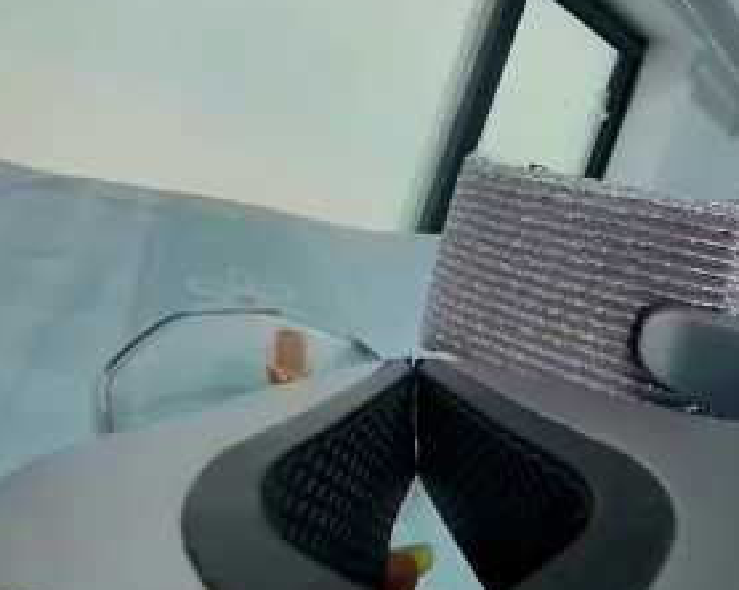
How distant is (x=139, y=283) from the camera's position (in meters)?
0.49

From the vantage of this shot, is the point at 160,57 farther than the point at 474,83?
No

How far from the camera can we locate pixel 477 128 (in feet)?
4.09

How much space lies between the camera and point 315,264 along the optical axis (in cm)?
70.8

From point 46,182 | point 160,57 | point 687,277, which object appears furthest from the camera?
point 160,57

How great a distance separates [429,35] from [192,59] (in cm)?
74.0

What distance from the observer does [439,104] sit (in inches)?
48.97

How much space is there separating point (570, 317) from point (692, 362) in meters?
0.04

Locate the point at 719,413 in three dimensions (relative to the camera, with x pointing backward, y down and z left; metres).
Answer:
(-0.094, 0.041, -0.096)

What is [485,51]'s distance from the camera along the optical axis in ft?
3.66

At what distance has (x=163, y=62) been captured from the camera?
2.872 ft

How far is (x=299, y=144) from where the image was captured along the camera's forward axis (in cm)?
114.1

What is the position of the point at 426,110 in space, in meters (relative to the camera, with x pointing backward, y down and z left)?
(-1.235, -0.613, -0.188)

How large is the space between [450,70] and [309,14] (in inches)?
20.63

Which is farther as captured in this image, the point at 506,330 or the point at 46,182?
the point at 46,182

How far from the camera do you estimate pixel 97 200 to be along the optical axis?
624 mm

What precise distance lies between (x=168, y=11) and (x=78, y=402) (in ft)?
3.19
